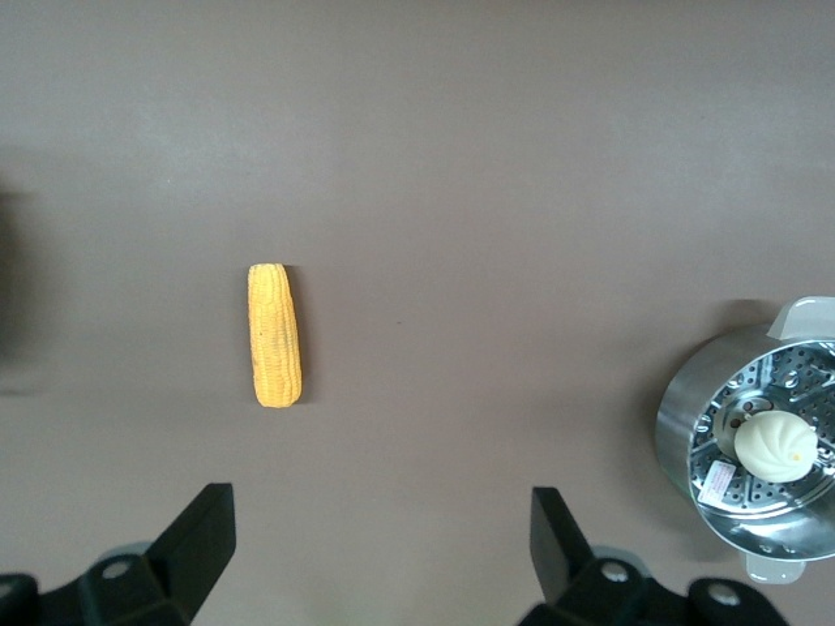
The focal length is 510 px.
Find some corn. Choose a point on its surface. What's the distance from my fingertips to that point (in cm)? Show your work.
Where the fingertips would meet: pixel (387, 498), depth ~ 16.4 cm
Corn: pixel (274, 333), depth ~ 52.4 cm
Ahead = object depth - fingertip depth = 52.4 - 16.4 = 36.0 cm
Right of the fingertips ~ -14.1 cm
Down from the fingertips ~ -4.1 cm
Total distance = sqrt(ahead**2 + right**2 + down**2) = sqrt(36.0**2 + (-14.1)**2 + (-4.1)**2) = 38.9 cm
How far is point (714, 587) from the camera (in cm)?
9.8
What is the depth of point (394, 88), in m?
0.519
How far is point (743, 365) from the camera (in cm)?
48.8
